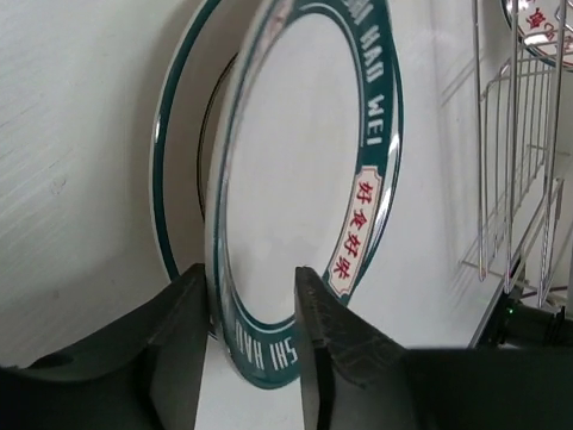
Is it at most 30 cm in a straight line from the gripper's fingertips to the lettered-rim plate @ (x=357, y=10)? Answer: Yes.
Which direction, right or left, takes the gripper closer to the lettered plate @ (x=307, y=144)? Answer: Right.
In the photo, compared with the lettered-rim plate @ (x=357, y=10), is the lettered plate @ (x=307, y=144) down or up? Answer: Down.
